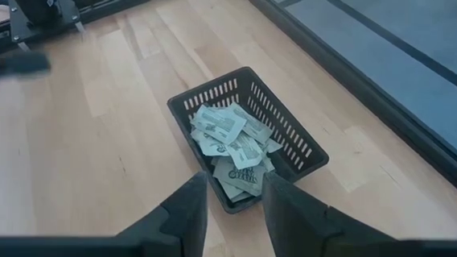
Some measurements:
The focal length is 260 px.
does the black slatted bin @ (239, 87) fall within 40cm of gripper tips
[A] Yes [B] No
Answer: A
